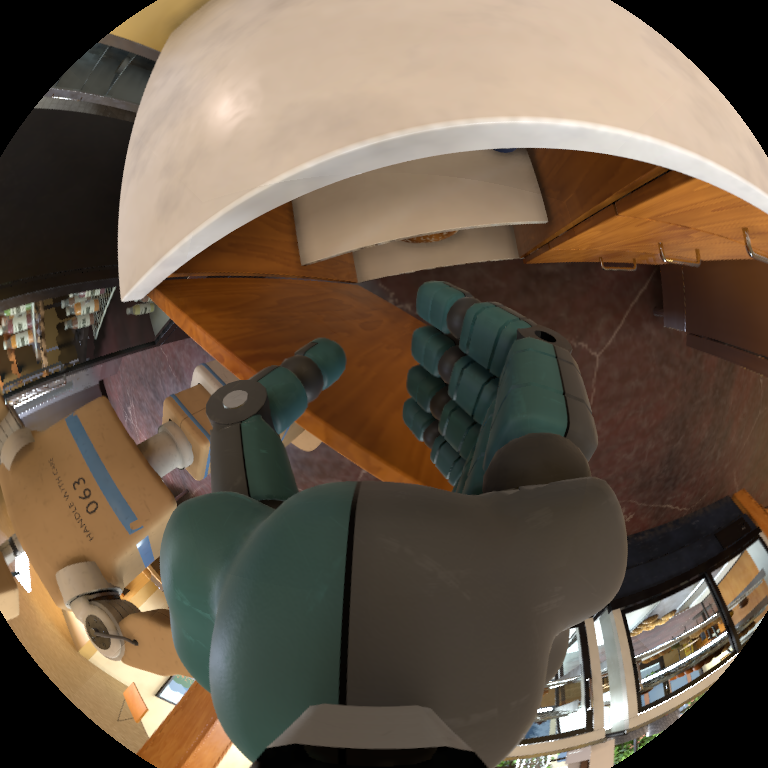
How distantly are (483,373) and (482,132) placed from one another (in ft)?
0.441

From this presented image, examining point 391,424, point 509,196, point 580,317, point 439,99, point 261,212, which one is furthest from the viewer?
point 580,317

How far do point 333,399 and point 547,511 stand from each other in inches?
8.68

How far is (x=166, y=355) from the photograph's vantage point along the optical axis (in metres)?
1.561

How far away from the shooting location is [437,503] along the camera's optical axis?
0.112 feet

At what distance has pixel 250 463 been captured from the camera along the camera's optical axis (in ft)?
0.275

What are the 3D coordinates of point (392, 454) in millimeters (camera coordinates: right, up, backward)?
(7, -58, -217)

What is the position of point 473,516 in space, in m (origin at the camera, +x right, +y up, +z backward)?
(0.012, -0.018, -0.033)

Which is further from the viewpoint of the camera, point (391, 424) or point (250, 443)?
point (391, 424)

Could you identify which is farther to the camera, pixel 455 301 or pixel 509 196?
pixel 509 196

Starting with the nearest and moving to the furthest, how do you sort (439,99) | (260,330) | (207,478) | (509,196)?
(439,99), (260,330), (509,196), (207,478)

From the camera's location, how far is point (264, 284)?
424 millimetres

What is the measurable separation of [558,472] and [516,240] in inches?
36.56

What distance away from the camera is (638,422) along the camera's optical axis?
854mm

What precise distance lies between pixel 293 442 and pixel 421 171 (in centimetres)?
110.2

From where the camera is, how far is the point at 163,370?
5.334ft

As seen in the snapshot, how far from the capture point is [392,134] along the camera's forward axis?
0.323ft

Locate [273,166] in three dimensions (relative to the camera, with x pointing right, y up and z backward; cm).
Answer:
(-6.8, 13.4, -11.8)

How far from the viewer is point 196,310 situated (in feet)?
0.788

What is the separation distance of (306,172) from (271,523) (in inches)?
6.83

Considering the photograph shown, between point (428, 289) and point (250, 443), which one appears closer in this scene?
point (250, 443)

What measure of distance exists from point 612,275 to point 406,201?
906 millimetres

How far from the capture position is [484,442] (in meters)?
0.088
